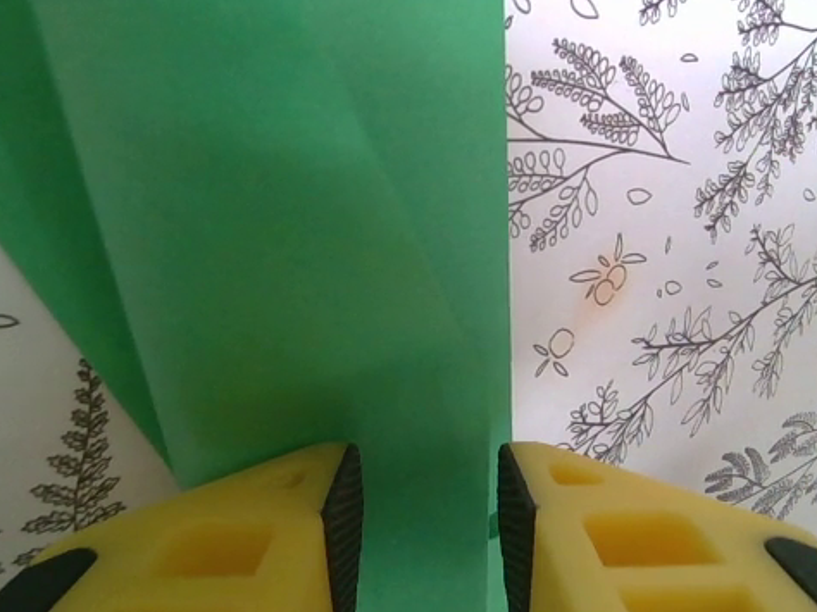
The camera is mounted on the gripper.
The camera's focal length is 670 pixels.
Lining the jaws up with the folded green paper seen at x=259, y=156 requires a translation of 2 cm to the left and 5 cm up.
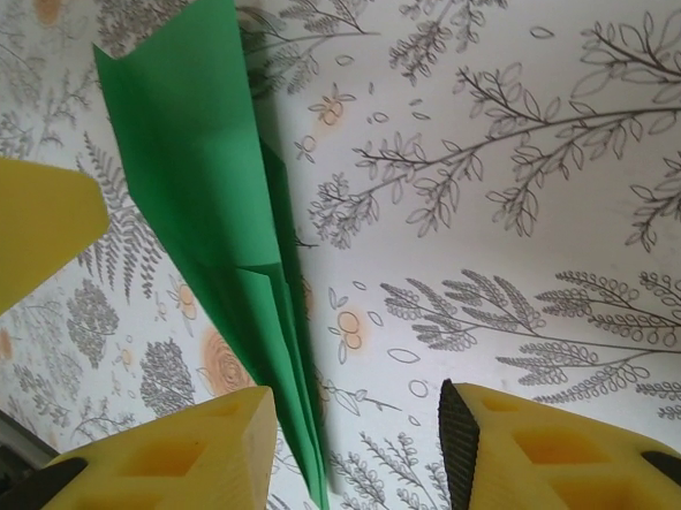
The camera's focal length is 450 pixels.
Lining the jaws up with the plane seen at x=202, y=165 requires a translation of 6 cm to the left and 2 cm up.
